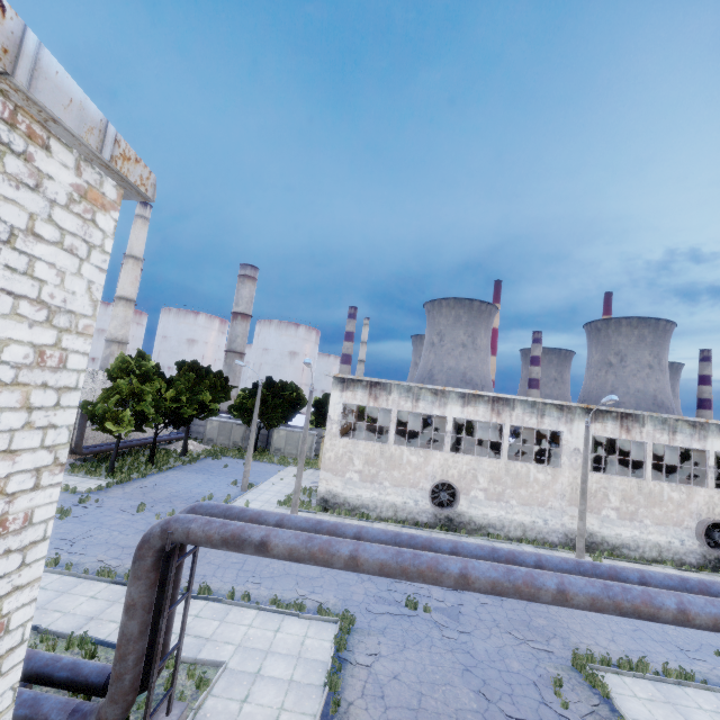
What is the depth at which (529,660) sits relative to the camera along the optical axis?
12.8 meters

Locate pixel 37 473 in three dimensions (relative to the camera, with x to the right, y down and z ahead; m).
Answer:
(-4.09, 1.43, 4.57)

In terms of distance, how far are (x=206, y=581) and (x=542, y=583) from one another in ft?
45.5

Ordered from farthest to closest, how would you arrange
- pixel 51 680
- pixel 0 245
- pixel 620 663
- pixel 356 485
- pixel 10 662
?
1. pixel 356 485
2. pixel 620 663
3. pixel 51 680
4. pixel 10 662
5. pixel 0 245

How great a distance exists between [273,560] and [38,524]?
15231 millimetres

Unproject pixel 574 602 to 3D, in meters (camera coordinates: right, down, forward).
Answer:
(4.13, 4.67, 6.93)

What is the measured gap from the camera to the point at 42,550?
476 cm

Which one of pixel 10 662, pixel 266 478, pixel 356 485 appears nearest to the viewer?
pixel 10 662

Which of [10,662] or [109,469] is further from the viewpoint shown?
[109,469]

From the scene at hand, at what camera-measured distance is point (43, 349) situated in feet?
14.6

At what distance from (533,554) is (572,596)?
1.29 metres

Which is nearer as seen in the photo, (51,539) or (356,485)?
(51,539)

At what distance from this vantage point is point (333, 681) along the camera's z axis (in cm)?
1037

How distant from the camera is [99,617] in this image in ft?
40.0

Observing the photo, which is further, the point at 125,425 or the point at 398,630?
the point at 125,425

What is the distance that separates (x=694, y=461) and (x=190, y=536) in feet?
181

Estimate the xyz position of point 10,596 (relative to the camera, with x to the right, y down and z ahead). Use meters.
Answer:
(-4.28, 2.90, 4.41)

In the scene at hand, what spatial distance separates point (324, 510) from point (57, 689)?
1859 cm

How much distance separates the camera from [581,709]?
426 inches

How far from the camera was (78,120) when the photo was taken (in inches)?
166

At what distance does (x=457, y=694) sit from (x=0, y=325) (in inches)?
561

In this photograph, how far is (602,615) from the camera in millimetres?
16531

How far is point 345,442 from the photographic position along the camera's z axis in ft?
87.6
